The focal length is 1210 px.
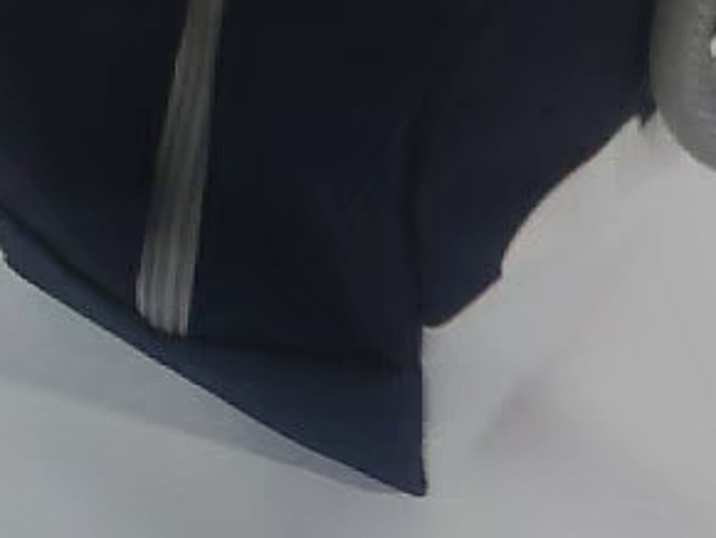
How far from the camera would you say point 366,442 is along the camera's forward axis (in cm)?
32.2

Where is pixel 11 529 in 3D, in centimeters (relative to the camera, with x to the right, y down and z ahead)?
(-9.2, 6.9, 31.7)

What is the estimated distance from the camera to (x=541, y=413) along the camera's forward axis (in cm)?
34.7

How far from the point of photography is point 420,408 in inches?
13.02

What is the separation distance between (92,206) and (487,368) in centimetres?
12.8

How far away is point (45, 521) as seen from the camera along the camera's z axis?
1.043ft

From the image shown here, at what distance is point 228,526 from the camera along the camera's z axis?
1.054ft

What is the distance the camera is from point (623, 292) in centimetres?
36.4

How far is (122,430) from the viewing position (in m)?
0.33

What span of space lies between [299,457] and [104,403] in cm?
5.6

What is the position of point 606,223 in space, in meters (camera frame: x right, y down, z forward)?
(0.075, -0.014, 0.371)

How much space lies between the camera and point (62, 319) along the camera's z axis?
339 mm

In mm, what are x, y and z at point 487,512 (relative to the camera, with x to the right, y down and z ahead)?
(36, 68, 335)

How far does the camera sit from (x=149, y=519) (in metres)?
0.32

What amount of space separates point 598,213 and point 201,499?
0.15 m
